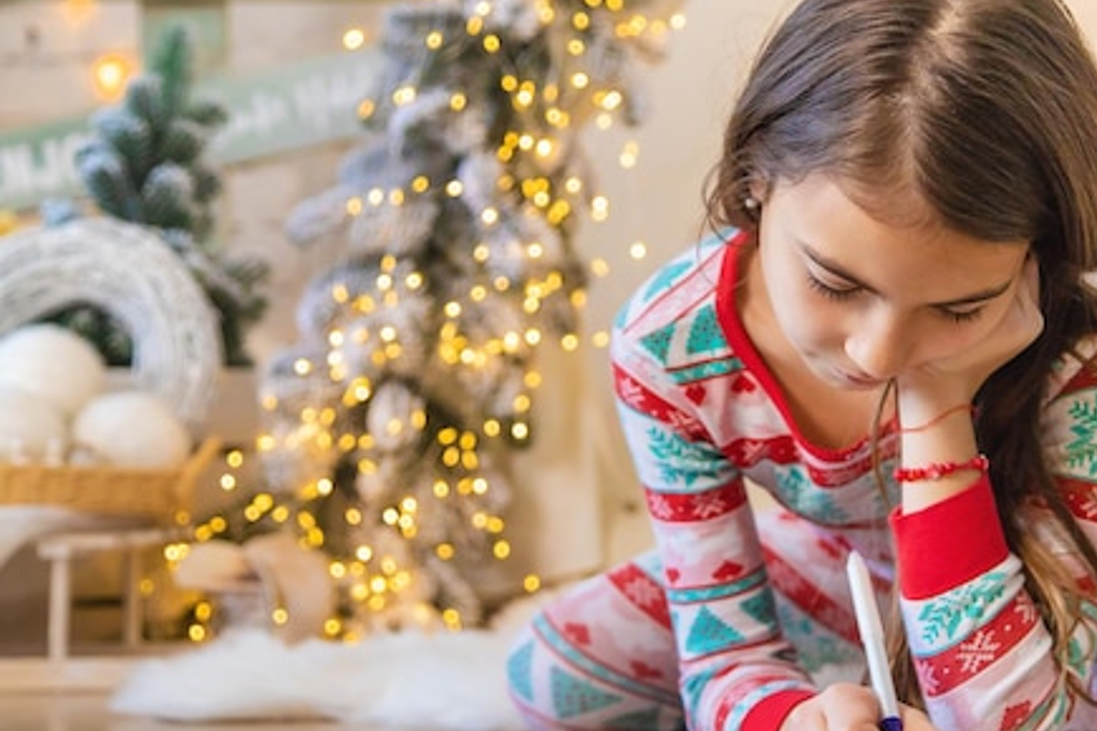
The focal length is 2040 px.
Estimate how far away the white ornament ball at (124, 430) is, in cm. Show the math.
Edges: (71, 434), (189, 434)
True size ≈ 13.2 cm
Size in the image = 189 - 71 = 118 px
Depth = focal length × true size / size in the image = 2040 × 13.2 / 118 = 228.2 cm
